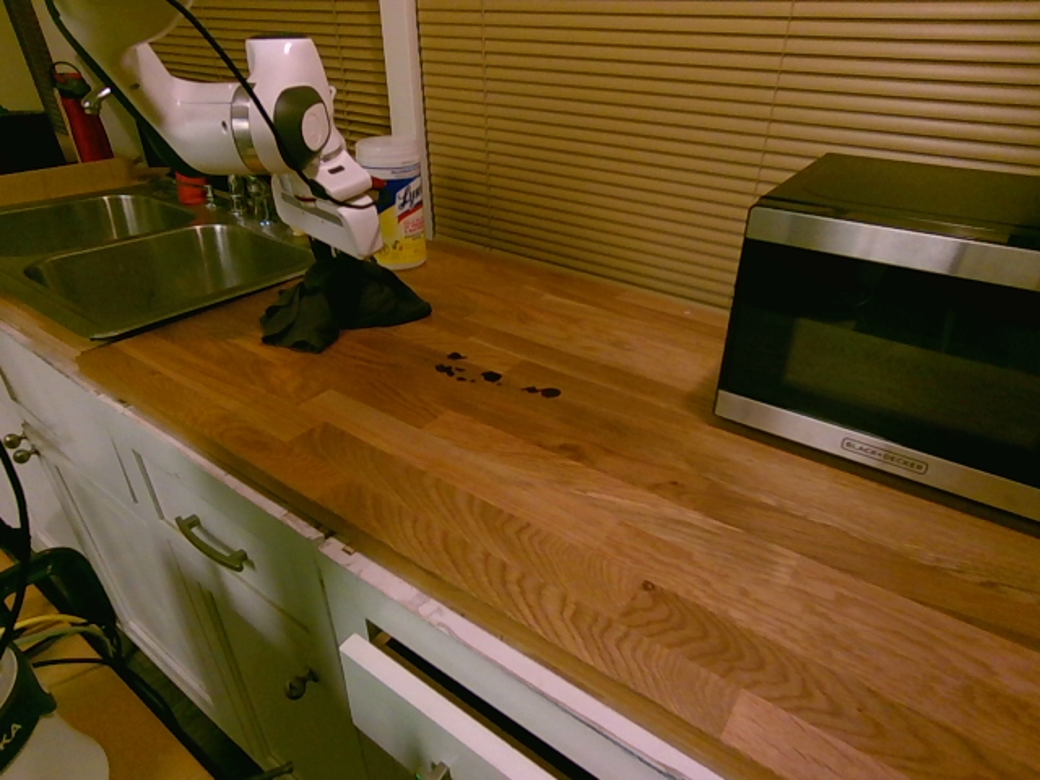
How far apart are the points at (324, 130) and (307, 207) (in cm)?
15.4
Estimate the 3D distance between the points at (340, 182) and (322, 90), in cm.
10.5
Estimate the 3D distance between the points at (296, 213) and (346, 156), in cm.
12.7
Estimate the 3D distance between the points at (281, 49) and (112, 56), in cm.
19.4
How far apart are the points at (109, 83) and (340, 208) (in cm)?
25.7
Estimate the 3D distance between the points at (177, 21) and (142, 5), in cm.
3.6
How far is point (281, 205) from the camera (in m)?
0.907
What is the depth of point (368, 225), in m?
0.812
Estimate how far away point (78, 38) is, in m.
0.538
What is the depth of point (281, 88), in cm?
67.5
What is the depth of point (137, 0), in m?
0.474
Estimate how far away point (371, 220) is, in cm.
81.3
